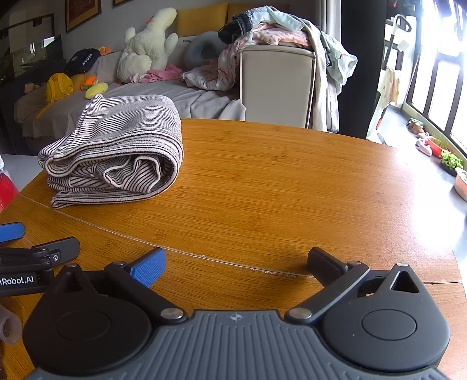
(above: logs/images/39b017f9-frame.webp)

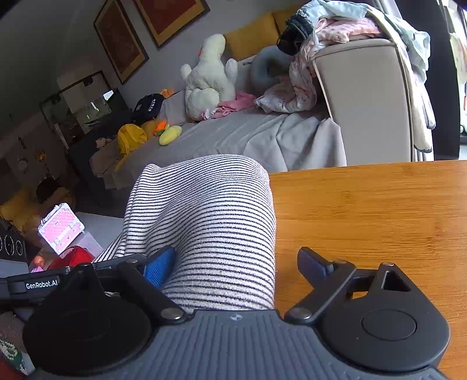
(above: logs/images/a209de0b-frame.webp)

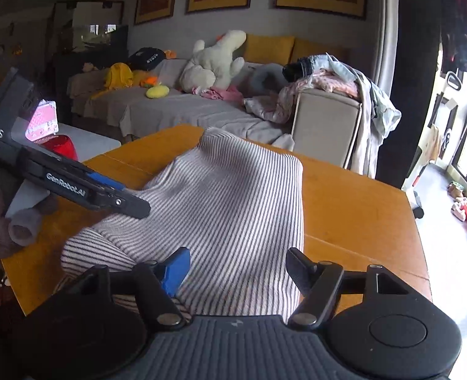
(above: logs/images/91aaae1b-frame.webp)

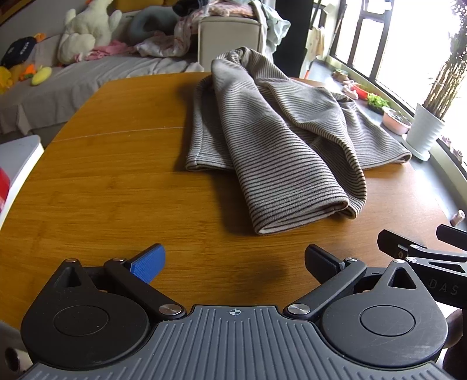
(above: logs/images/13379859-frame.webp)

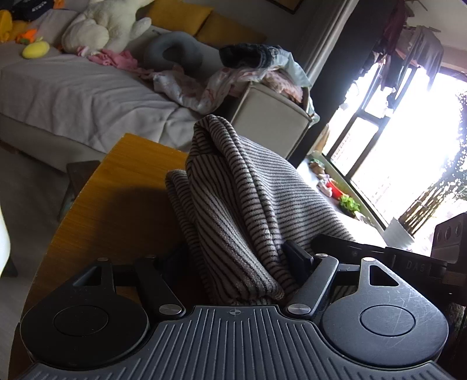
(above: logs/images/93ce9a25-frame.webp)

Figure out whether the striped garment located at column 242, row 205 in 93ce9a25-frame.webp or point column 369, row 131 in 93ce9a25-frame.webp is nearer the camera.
striped garment located at column 242, row 205 in 93ce9a25-frame.webp
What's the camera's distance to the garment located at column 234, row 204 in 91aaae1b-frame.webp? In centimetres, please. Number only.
24.1
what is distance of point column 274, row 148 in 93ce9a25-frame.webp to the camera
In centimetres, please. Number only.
71.8
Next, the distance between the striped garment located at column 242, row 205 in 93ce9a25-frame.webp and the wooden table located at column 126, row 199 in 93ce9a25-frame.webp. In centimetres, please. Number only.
11.2
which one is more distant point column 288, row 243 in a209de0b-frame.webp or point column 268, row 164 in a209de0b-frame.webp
point column 268, row 164 in a209de0b-frame.webp
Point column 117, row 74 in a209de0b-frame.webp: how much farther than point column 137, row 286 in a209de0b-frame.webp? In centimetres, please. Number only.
204.3
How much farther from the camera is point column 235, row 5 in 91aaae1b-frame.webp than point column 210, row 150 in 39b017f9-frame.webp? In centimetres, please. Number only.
119.2
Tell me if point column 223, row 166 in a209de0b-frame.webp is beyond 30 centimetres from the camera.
no
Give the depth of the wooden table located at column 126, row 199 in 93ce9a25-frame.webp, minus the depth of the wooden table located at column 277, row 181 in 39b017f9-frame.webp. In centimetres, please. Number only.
-4.8
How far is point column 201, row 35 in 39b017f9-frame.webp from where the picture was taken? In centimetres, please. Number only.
103.0
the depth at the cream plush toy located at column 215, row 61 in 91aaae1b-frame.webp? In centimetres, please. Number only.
143.0
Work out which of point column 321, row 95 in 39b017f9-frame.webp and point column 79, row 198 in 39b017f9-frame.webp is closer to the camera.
point column 79, row 198 in 39b017f9-frame.webp
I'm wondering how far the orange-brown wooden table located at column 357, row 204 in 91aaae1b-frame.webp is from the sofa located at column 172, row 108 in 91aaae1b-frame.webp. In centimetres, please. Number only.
111.4
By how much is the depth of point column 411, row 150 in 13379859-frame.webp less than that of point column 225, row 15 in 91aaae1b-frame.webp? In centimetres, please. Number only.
24.3
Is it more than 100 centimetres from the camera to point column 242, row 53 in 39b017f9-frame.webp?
no
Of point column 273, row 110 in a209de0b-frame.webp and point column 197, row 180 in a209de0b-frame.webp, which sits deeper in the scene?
point column 273, row 110 in a209de0b-frame.webp
